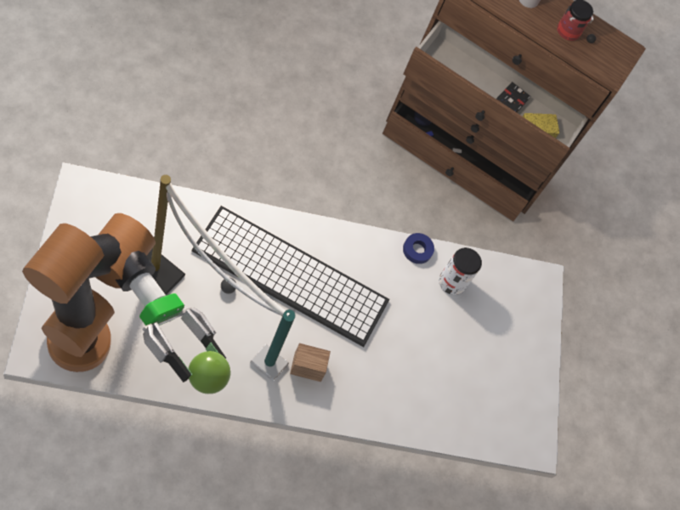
[request] In this image, which is closer: point <355, 280> or point <129, 260>?
[reply] point <129, 260>
[request] Find the depth of the keyboard at pixel <295, 276>. Round it.
[reply] 244 centimetres
[request] What distance is point <140, 240> from the camera at? Round it.
[reply] 207 centimetres
[request] From the camera's viewpoint, is point <677, 149> closer in than point <89, 338>?
[reply] no
[request] If I'm looking through this camera, how far away is the can at pixel <460, 271>? Round it.
[reply] 241 centimetres
